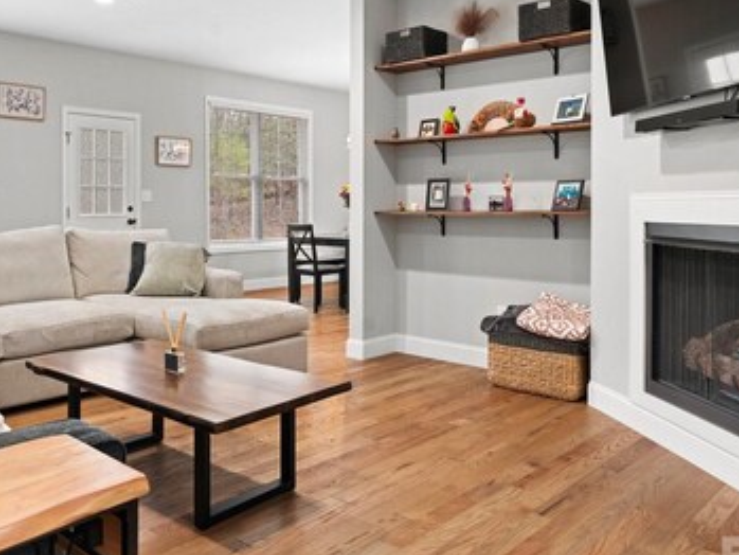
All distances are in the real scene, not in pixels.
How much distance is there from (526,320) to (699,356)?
1114mm

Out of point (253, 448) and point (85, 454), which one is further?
point (253, 448)

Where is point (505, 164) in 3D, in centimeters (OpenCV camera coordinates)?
(85, -74, 469)

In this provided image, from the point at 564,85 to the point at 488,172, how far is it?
2.33 feet

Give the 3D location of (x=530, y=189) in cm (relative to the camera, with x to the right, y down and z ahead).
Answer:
(99, -57, 462)

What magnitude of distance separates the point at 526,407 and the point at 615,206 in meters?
1.15

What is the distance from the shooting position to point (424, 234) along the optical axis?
508cm

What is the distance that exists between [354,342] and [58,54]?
4.03 meters

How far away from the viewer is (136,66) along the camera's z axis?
23.0 ft

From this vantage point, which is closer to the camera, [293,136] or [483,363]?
[483,363]

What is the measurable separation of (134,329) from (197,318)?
0.47 m

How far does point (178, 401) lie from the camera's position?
2375 mm

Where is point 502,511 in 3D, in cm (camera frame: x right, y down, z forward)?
(45, 81, 267)

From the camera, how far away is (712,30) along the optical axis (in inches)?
111

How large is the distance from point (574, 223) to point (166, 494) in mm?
2954

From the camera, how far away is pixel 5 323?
357 cm

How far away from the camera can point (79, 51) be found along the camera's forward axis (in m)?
6.43

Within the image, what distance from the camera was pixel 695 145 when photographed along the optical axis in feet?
10.3

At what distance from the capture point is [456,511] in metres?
2.65

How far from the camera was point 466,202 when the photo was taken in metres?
4.80

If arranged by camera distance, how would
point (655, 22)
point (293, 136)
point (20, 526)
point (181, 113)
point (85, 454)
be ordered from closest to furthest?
1. point (20, 526)
2. point (85, 454)
3. point (655, 22)
4. point (181, 113)
5. point (293, 136)

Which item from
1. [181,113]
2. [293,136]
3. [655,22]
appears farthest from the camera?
[293,136]

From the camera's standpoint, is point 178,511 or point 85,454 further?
point 178,511
